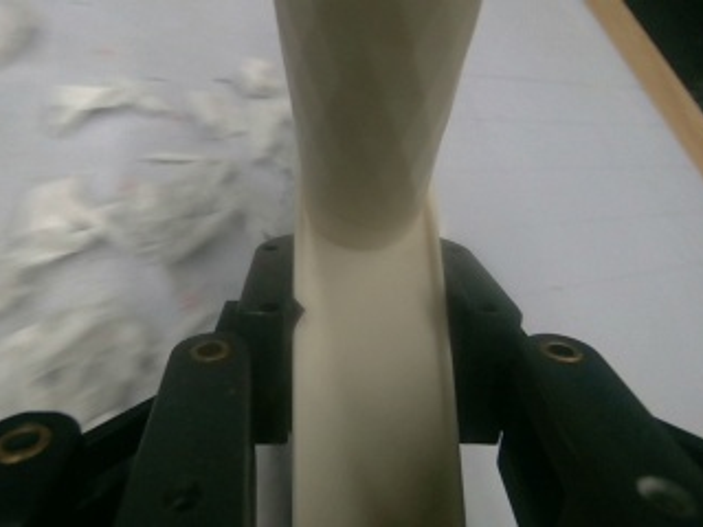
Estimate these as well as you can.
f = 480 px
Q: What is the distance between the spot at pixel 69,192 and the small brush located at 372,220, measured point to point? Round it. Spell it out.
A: Ten centimetres.
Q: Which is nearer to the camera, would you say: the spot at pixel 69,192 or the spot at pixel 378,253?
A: The spot at pixel 378,253.
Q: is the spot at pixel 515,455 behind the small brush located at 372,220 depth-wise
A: No.
